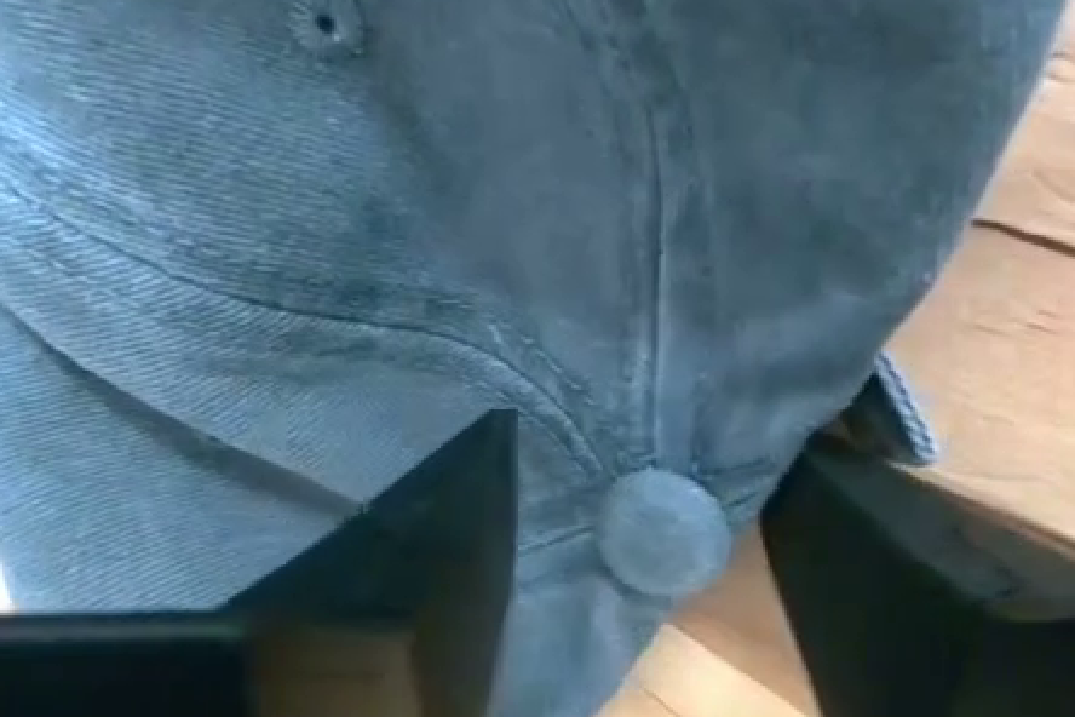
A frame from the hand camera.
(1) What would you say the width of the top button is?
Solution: Just about 1.7 cm.
